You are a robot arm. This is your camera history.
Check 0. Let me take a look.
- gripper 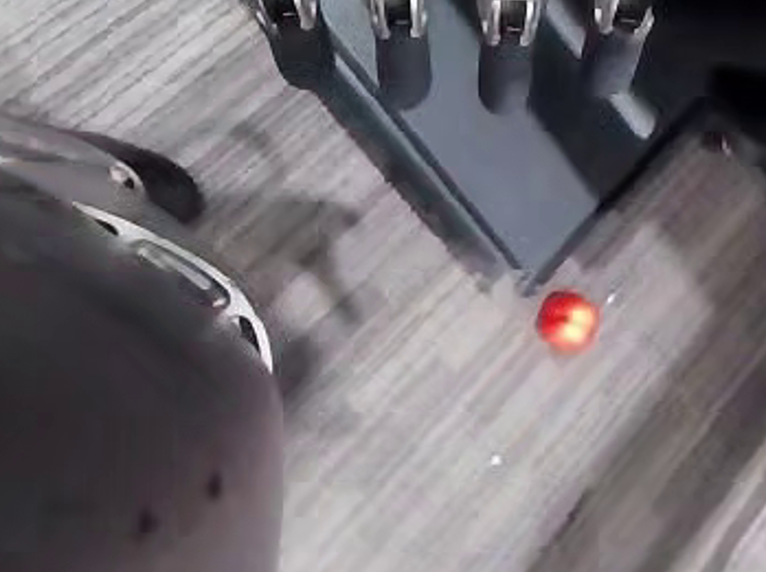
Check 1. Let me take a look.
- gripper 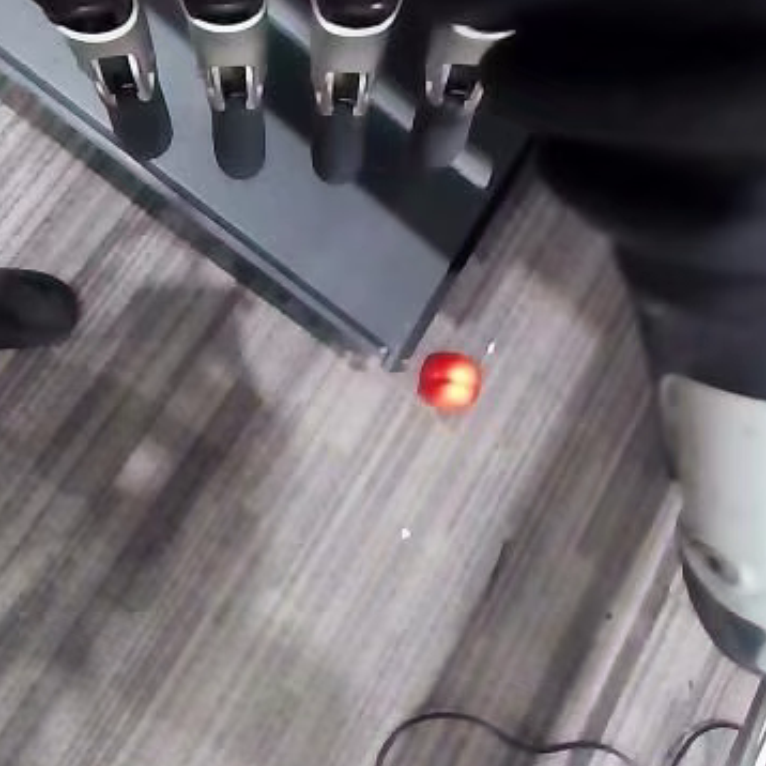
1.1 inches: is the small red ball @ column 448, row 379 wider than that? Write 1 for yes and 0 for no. 1
